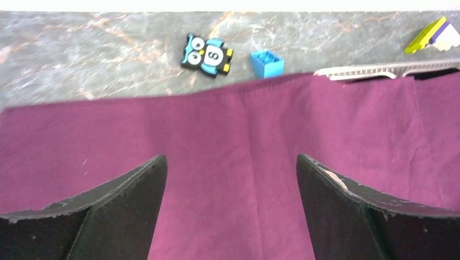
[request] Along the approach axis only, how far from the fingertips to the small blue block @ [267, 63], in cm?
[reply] 21.3 cm
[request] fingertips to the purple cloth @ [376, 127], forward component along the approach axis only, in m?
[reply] 0.143 m
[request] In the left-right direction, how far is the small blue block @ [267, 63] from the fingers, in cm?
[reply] right by 5.3 cm
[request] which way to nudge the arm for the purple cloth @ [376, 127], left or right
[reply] right
